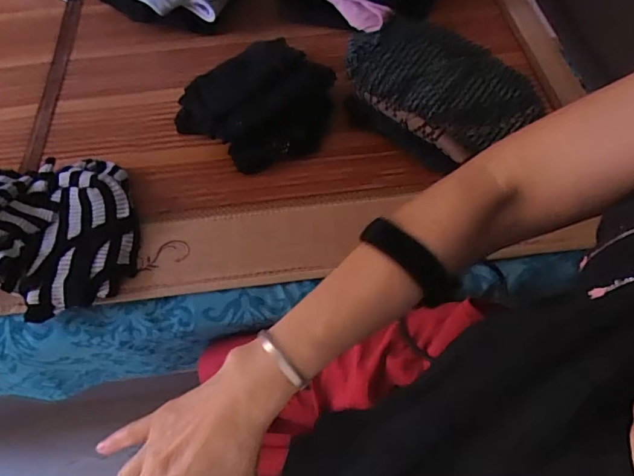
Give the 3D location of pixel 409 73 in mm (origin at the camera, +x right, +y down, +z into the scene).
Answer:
(123, -219, 623)

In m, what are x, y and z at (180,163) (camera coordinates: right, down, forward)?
(-0.207, -0.113, 0.709)

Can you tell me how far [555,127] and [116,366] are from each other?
636mm

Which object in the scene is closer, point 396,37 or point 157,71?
point 396,37

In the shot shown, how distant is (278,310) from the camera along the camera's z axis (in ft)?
1.978

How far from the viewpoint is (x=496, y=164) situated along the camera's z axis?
311mm

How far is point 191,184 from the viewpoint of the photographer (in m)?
0.679

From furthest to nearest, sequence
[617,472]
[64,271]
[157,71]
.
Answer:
[157,71] → [64,271] → [617,472]

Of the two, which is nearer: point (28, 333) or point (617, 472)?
point (617, 472)

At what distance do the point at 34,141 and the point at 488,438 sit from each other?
0.779 metres

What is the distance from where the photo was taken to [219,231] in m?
0.640

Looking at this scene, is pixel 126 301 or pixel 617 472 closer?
pixel 617 472

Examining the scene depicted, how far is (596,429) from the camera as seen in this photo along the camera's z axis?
197 mm

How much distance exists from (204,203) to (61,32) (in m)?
0.529

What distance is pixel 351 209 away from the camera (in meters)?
0.653

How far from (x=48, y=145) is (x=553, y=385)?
78.0 cm

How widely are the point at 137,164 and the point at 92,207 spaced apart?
0.385 ft

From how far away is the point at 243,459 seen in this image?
31.2 cm

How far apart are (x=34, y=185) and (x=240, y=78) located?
12.41 inches

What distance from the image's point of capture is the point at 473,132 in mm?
622

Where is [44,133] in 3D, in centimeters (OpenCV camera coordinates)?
(-43.5, -16.7, 74.8)

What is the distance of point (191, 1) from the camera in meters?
0.828

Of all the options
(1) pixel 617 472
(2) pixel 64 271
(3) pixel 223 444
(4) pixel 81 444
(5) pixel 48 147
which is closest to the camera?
(1) pixel 617 472
